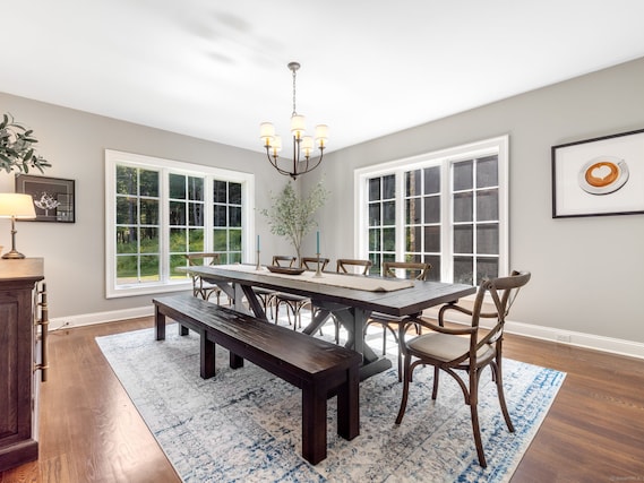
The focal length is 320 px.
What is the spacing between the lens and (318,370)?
155 cm

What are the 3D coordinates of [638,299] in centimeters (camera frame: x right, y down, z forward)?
(280, 51, 294)

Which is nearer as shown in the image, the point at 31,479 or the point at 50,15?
the point at 31,479

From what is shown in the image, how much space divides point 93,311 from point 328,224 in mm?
3672

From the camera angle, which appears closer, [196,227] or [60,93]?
[60,93]

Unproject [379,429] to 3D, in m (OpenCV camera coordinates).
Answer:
(0.32, 1.06, 1.80)

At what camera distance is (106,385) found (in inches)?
89.3

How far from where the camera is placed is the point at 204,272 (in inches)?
126

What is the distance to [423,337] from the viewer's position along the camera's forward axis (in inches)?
77.3

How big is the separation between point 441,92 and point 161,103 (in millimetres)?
3130

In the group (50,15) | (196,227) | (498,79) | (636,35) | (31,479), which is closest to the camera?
(31,479)

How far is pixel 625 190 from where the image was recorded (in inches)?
117

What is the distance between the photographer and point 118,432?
1723 mm

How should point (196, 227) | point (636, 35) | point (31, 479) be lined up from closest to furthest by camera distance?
1. point (31, 479)
2. point (636, 35)
3. point (196, 227)

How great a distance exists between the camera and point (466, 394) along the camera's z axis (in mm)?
1593

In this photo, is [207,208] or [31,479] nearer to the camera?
[31,479]

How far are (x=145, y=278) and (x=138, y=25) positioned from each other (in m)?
3.19

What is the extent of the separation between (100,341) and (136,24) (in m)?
2.95

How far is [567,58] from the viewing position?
288 centimetres

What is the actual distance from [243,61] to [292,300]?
2.33 metres

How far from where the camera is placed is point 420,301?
5.86 ft

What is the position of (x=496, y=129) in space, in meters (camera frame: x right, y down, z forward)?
(2.00, -1.29, 3.74)

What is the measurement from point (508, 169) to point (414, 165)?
120 cm
